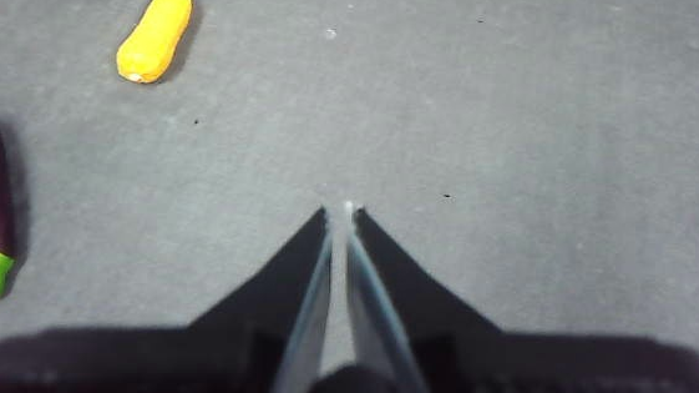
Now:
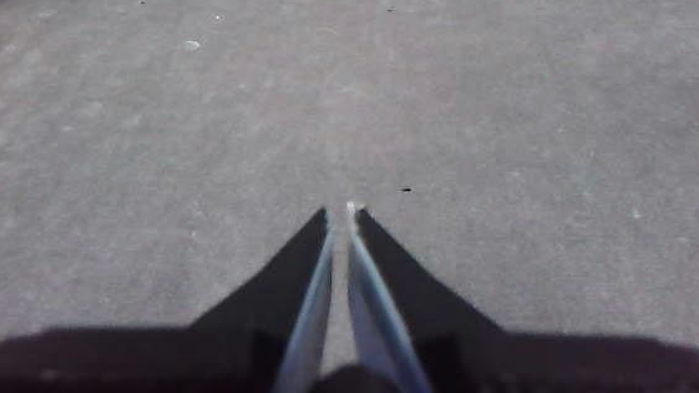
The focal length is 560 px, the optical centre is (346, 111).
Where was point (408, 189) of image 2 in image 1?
[447, 195]
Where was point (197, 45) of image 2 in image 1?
[334, 35]
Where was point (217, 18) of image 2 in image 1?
[350, 5]
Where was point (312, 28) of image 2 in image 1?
[417, 31]
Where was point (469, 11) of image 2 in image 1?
[541, 35]
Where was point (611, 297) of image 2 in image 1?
[538, 293]
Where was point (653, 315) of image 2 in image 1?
[556, 309]
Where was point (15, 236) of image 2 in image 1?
[230, 176]
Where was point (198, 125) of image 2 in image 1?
[330, 114]
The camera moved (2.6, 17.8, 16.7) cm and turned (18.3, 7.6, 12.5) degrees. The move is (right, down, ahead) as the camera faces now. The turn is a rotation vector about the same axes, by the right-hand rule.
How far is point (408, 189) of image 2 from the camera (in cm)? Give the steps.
In image 1: (447, 195)
Lens distortion: small
Corrected for the turn = (447, 195) rotated by (-18.3, -7.6, -12.5) degrees = (415, 371)
Disparity in y = 371 - 189 = 182 px
Pixels from centre = 371 - 111 = 260 px
Depth = (focal length * move down - pixels from centre * move ahead) / disparity = (560 * 17.8 - 260 * 16.7) / 182 = (9968 - 4342) / 182 = 5626 / 182 = 30.9 cm
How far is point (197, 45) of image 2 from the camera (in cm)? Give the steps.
In image 1: (334, 35)
Lens distortion: small
Corrected for the turn = (334, 35) rotated by (-18.3, -7.6, -12.5) degrees = (262, 227)
Disparity in y = 227 - 45 = 182 px
Pixels from centre = 227 - 111 = 116 px
Depth = (focal length * move down - pixels from centre * move ahead) / disparity = (560 * 17.8 - 116 * 16.7) / 182 = (9968 - 1937.2) / 182 = 8030.8 / 182 = 44.1 cm
